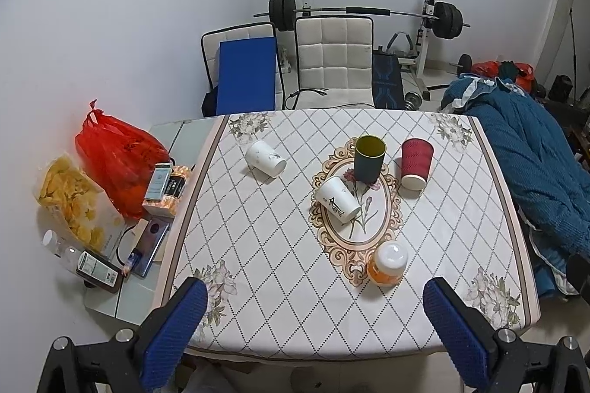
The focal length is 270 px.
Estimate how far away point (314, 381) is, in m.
0.960
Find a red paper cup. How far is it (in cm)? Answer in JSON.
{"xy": [415, 163], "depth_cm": 59.4}
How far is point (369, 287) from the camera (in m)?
0.509
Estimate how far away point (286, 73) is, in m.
2.082
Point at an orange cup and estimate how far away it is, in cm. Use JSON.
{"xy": [387, 264], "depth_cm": 44.4}
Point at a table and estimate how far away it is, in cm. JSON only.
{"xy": [268, 253], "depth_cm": 56.4}
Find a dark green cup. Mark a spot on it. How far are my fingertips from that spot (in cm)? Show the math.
Where the fingertips would meet: at (313, 269), depth ≈ 13.1 cm
Dark green cup: at (369, 157), depth ≈ 55.8 cm
Forward = object depth - fingertip depth = 55.8 - 13.1 = 42.7 cm
Right of the fingertips ≈ 12.1 cm
Down from the fingertips ≈ -12.7 cm
Straight-line distance = sqrt(forward^2 + right^2 + down^2) = sqrt(42.7^2 + 12.1^2 + (-12.7)^2) = 46.2 cm
